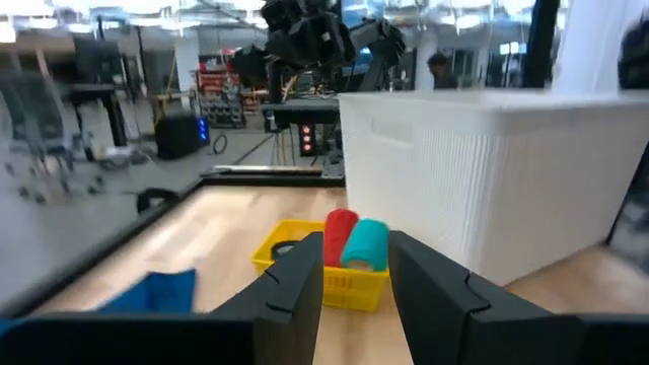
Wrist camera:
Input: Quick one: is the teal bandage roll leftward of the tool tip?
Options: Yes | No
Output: No
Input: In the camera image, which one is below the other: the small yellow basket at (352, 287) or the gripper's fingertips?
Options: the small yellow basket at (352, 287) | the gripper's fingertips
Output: the small yellow basket at (352, 287)
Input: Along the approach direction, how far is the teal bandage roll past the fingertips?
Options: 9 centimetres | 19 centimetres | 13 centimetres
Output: 19 centimetres
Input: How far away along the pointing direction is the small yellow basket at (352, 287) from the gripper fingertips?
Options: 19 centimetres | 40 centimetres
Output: 19 centimetres
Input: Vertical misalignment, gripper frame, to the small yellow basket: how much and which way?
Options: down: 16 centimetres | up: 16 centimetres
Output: down: 16 centimetres
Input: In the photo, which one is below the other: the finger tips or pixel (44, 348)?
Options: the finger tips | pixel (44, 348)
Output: pixel (44, 348)
